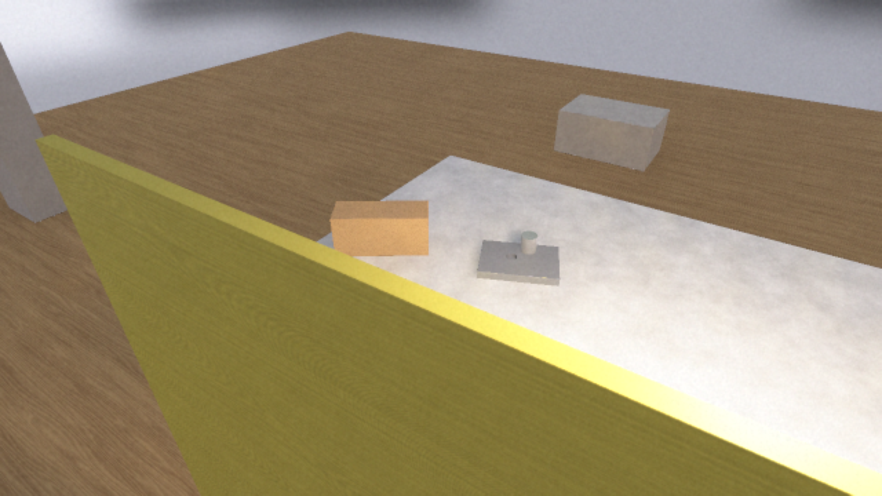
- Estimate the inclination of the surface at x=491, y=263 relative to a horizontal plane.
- approx. 0°
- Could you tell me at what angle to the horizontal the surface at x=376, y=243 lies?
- approx. 90°
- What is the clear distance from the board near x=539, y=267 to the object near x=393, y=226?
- approx. 10.1 centimetres
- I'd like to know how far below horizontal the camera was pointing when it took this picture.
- approx. 34°
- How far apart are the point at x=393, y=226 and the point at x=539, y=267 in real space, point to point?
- approx. 28.2 centimetres
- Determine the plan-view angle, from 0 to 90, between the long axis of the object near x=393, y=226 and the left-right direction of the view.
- approx. 1°
